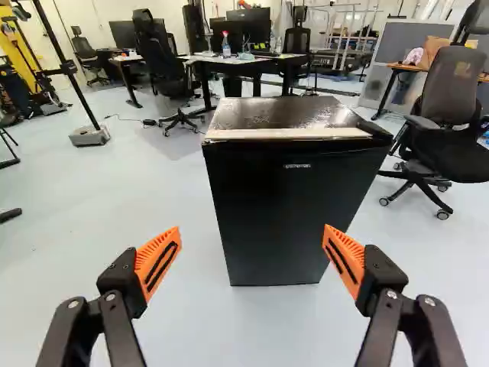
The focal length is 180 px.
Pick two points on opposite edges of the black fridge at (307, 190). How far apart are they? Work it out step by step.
True size: about 45.9 cm
Endpoints: (212, 192), (368, 189)
Apparent size = sqrt((368 - 212)^2 + (192 - 189)^2) = 156 px
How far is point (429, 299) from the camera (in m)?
0.102
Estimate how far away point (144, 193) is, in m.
1.545
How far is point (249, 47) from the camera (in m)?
2.198
